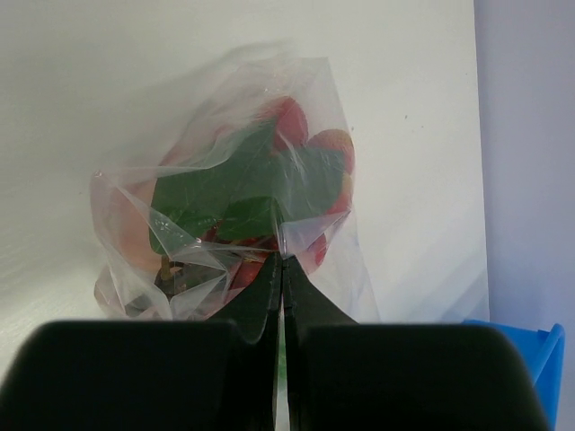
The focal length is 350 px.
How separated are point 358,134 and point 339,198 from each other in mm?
155

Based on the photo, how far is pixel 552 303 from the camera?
1.866ft

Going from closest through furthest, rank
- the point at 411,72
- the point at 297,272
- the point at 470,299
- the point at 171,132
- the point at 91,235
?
the point at 297,272 → the point at 91,235 → the point at 171,132 → the point at 411,72 → the point at 470,299

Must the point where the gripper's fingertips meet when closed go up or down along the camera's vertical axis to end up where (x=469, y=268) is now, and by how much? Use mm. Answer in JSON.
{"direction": "down", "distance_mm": 62}

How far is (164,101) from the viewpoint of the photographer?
0.696ft

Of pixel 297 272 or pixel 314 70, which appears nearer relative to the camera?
pixel 297 272

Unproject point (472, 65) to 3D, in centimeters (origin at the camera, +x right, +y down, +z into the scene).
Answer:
(24.7, -20.6, 46.8)

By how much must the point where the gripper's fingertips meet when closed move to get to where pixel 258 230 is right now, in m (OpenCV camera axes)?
(-0.012, -0.014, 0.014)

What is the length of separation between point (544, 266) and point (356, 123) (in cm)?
43.6

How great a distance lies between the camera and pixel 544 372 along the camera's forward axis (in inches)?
21.14

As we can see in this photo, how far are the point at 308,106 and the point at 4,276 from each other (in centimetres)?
23.1

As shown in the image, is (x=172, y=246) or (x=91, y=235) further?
(x=91, y=235)

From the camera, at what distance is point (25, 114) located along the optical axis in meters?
0.17

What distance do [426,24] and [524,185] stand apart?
28.5 centimetres

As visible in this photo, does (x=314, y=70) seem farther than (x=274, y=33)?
Yes

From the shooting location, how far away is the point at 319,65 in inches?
11.41

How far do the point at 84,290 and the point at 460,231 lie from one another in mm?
493

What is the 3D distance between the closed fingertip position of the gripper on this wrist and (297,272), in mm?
31

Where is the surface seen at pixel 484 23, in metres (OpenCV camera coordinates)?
(0.255, -0.254, 0.450)

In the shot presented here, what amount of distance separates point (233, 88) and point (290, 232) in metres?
0.13

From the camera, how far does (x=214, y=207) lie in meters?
0.17

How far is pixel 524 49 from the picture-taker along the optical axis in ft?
1.42

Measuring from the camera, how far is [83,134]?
0.611ft

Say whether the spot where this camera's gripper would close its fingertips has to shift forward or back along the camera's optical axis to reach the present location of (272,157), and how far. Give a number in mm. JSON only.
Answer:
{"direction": "forward", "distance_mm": 28}

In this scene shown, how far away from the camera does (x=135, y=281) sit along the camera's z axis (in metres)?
0.20

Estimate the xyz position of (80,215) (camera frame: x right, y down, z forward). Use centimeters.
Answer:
(-11.5, -0.2, 19.1)

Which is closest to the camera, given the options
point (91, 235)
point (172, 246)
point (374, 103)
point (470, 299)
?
point (172, 246)
